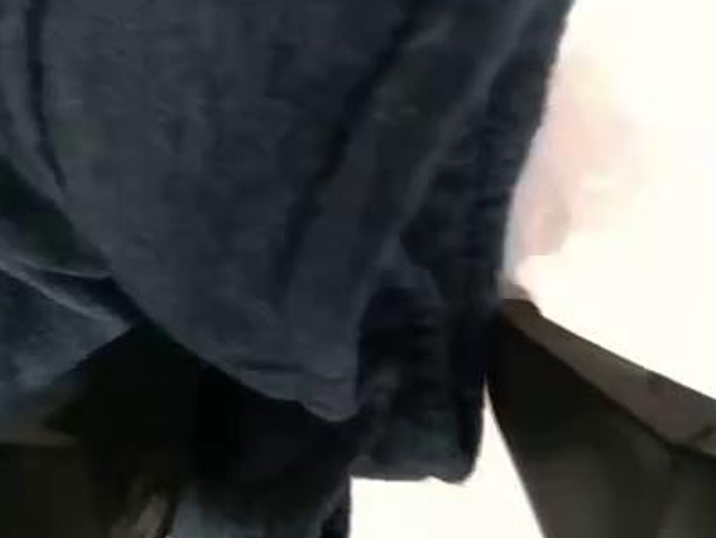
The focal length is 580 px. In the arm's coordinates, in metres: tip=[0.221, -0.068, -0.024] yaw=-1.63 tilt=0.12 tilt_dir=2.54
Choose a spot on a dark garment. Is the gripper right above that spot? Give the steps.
Dark garment: pixel (98, 114)
Spot straight below the gripper: (343, 321)
Gap right in the image: about -0.038 m
Gap up in the image: about 0.042 m
Image right, in the arm's axes = (cos(yaw), sin(yaw)) = (cos(-1.63), sin(-1.63)) = (-0.059, -0.998)
Image up, in the arm's axes = (-sin(yaw), cos(yaw)) = (0.998, -0.059)
Move = gap right * image right + gap up * image up = -0.038 * (-0.059, -0.998) + 0.042 * (0.998, -0.059) = (0.044, 0.035) m
Goal = tip + move = (0.221, -0.068) + (0.044, 0.035) = (0.265, -0.033) m
Distance to move = sqrt(0.044^2 + 0.035^2) = 0.056 m
Lined up (within 0.02 m)? 0.056 >= 0.02, so no
